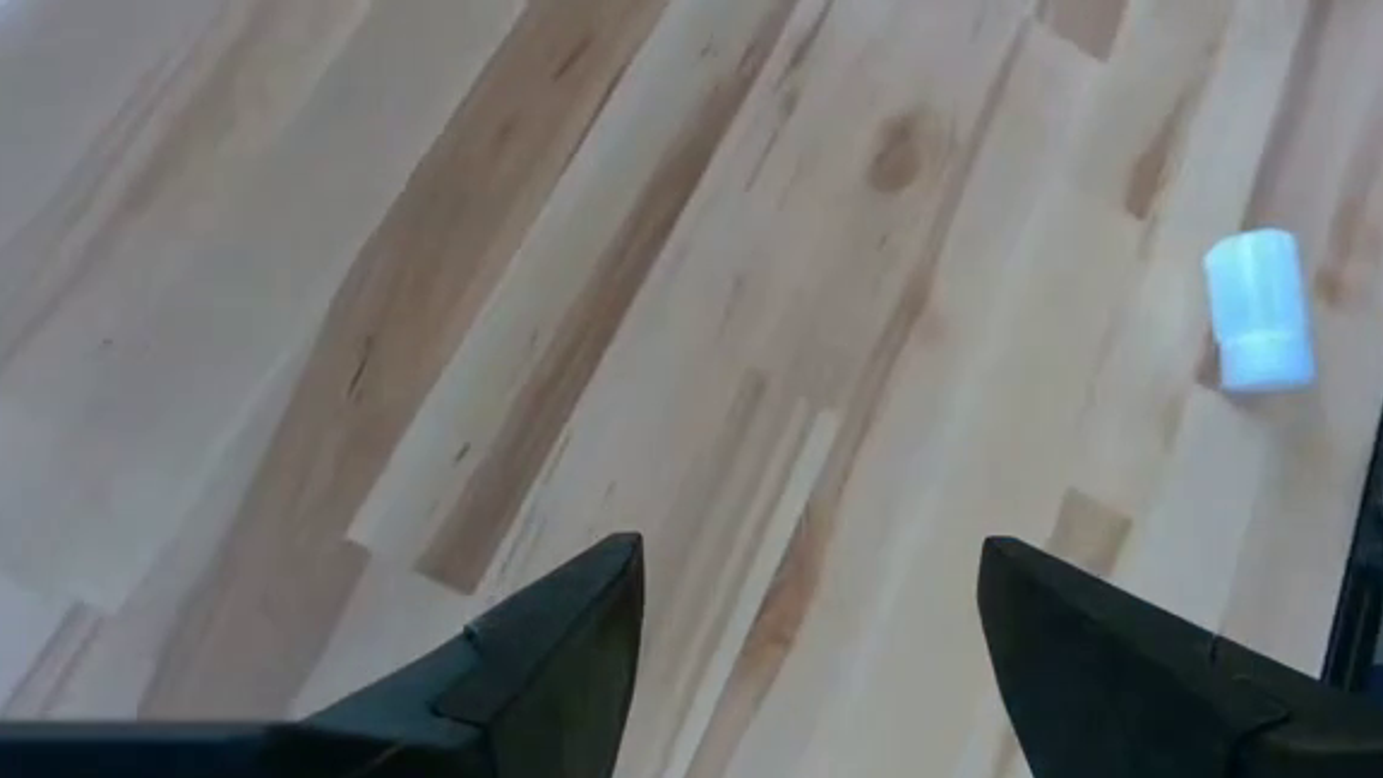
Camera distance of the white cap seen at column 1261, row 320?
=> 313 mm
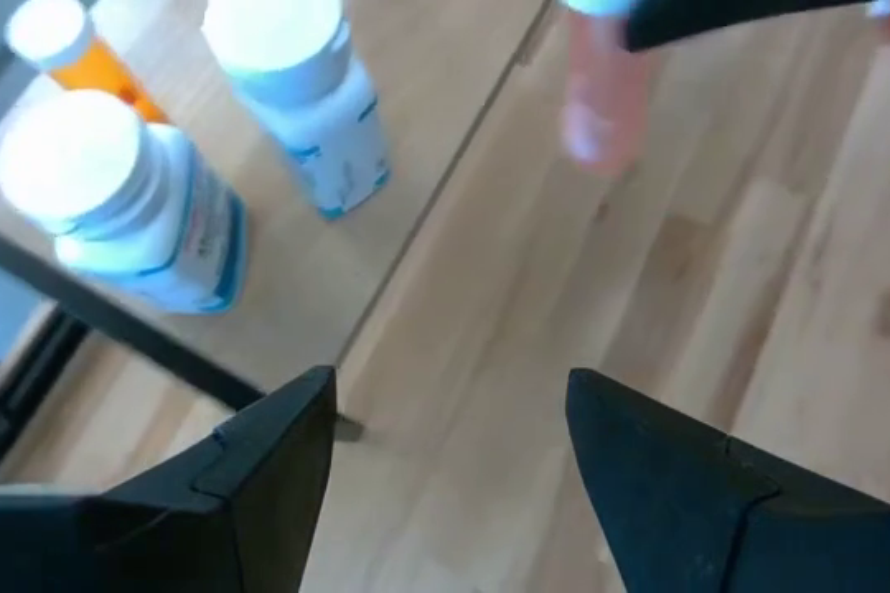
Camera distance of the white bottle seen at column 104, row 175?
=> 138 mm
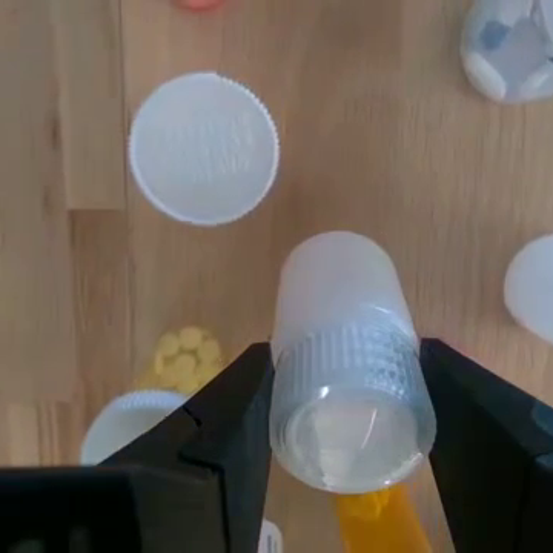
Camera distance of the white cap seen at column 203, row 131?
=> 86 mm
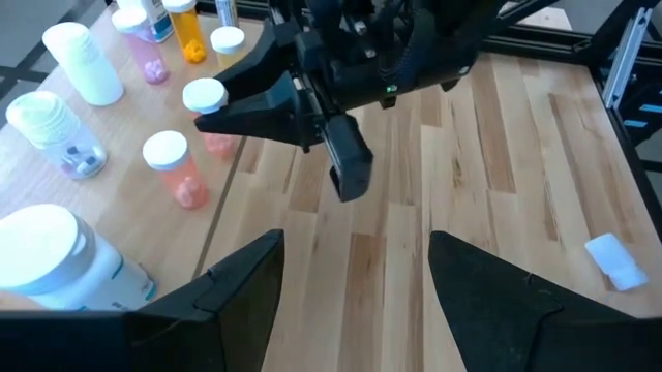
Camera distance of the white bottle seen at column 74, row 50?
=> 255 mm
